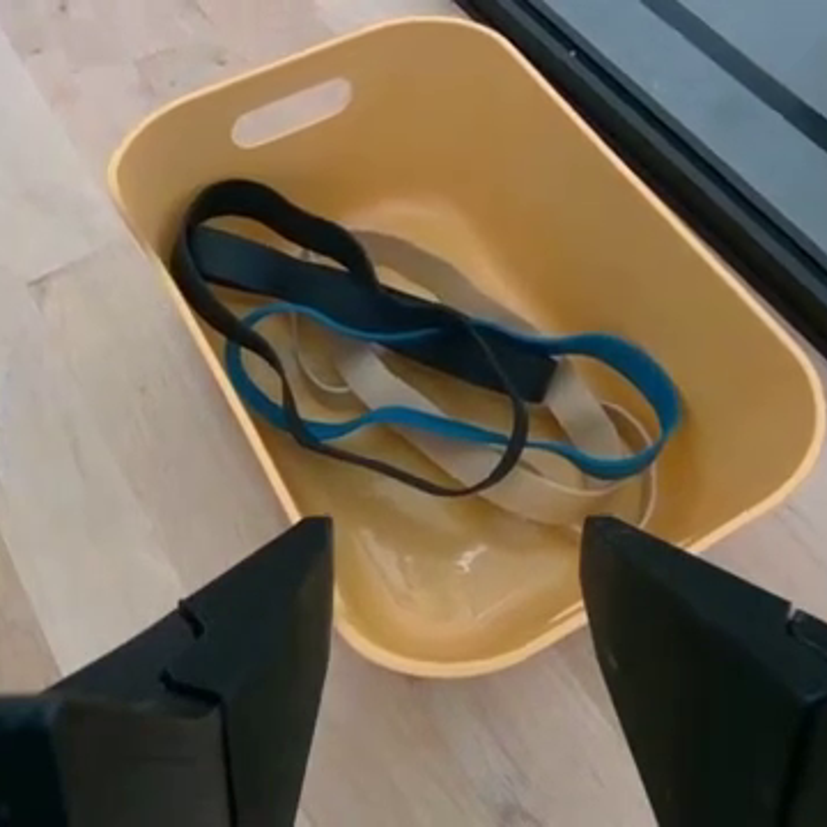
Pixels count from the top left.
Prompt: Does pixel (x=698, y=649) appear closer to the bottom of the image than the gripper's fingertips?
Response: yes

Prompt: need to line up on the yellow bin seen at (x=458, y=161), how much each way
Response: right 0.7 in, then up 1.9 in

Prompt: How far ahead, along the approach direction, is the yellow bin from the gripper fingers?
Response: ~8.5 in

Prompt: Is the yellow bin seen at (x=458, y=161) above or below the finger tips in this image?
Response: above

